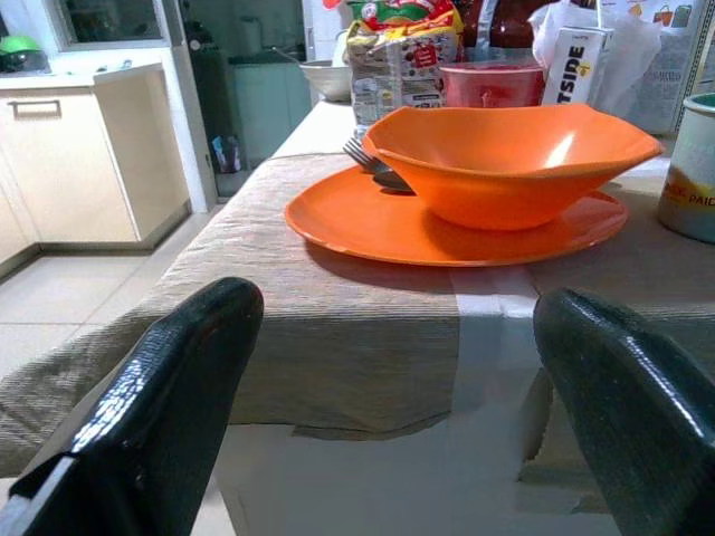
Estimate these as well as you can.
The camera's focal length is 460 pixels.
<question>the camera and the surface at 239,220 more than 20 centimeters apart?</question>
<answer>yes</answer>
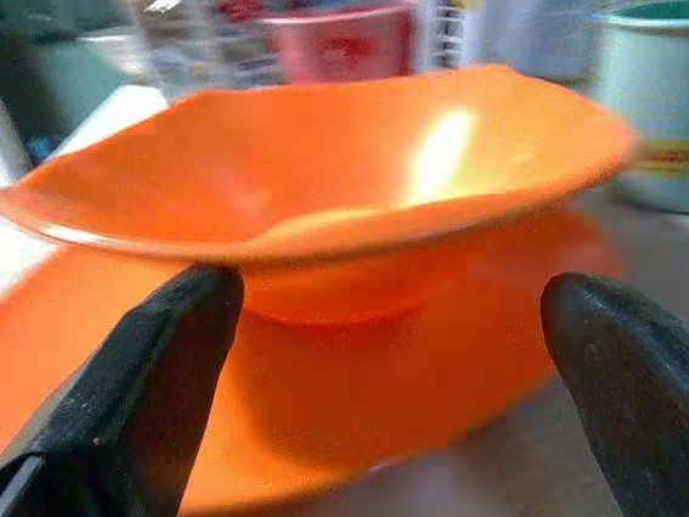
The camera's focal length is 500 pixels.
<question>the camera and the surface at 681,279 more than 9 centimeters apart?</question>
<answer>yes</answer>
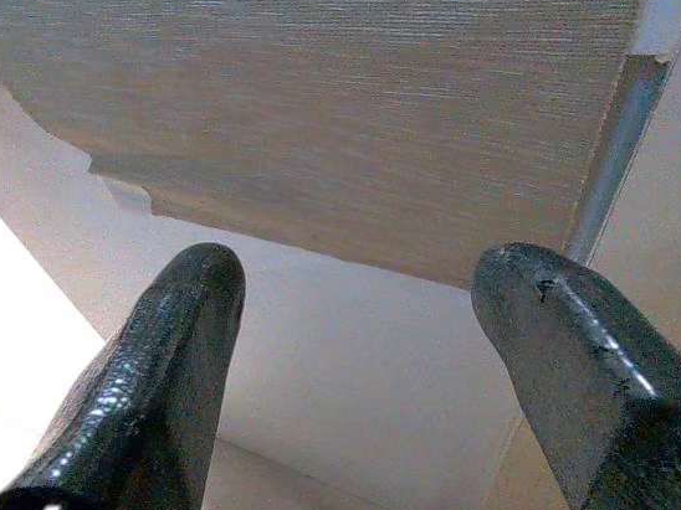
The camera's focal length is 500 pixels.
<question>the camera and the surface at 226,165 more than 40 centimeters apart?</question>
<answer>no</answer>
